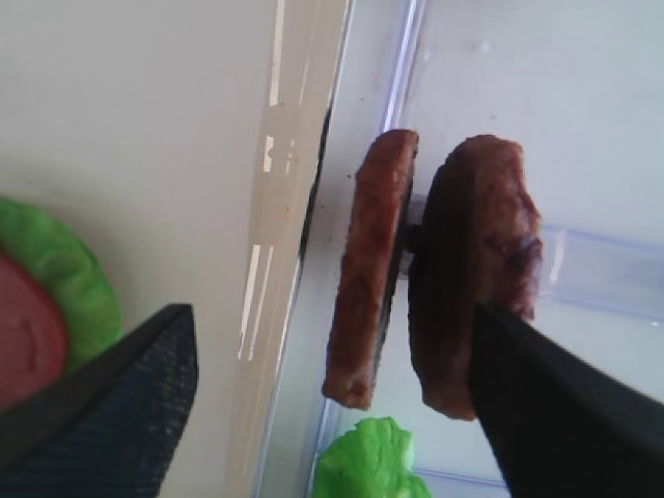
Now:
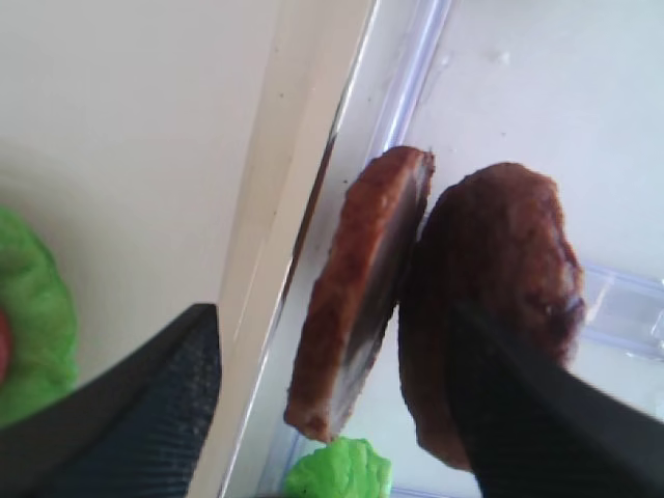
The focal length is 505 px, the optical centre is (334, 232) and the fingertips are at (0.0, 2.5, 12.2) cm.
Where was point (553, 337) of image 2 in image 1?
[512, 274]
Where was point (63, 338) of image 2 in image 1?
[110, 331]
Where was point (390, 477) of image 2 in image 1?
[410, 445]
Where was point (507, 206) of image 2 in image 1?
[475, 170]
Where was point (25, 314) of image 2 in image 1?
[78, 312]
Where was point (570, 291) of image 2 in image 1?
[525, 232]
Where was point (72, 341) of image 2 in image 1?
[116, 333]
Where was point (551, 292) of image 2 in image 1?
[506, 234]
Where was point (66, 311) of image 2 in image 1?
[111, 308]
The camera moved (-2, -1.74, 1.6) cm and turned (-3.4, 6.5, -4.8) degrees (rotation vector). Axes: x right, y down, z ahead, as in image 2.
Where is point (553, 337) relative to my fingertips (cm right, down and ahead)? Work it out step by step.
Match in image 1: (512, 274)
Lens distortion: small
Without the rotation = (512, 274) rotated by (3.4, -6.5, 4.8) degrees = (447, 255)
Shift in x = 447 - 553 = -106 px
Pixels from centre = 447 - 334 = 113 px
Depth = (focal length × move right - pixels from centre × move ahead) / shift = (505 × (-2) - 113 × 1.6) / (-106) = (-1010 - 180.8) / (-106) = -1190.8 / (-106) = 11.2 cm
Right of the camera = (x - centre x) × depth / focal length = (553 - 334) × 11.2 / 505 = 4.9 cm
Down from the camera = (y - centre y) × depth / focal length = (337 - 232) × 11.2 / 505 = 2.3 cm
From the fingertips = (right, down, depth) - fingertips = (4.9, 2.3, 11.2) - (0.0, 2.5, 12.2) = (4.9, -0.2, -1.0) cm
Between the fingers? maybe
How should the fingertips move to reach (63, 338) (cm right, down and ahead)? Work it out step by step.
Match in image 1: (110, 331)
Lens distortion: small
Without the rotation = (110, 331) rotated by (3.4, -6.5, 4.8) degrees = (33, 283)
Shift in y = 283 - 338 = -55 px
Pixels from centre = 283 - 232 = 51 px
Depth = (focal length × move down - pixels from centre × move ahead) / shift = (505 × (-1.74) - 51 × 1.6) / (-55) = (-878.7 - 81.6) / (-55) = -960.3 / (-55) = 17.5 cm
Right of the camera = (x - centre x) × depth / focal length = (63 - 334) × 17.5 / 505 = -9.4 cm
Down from the camera = (y - centre y) × depth / focal length = (338 - 232) × 17.5 / 505 = 3.7 cm
From the fingertips = (right, down, depth) - fingertips = (-9.4, 3.7, 17.5) - (0.0, 2.5, 12.2) = (-9.4, 1.2, 5.3) cm
Between the fingers? no
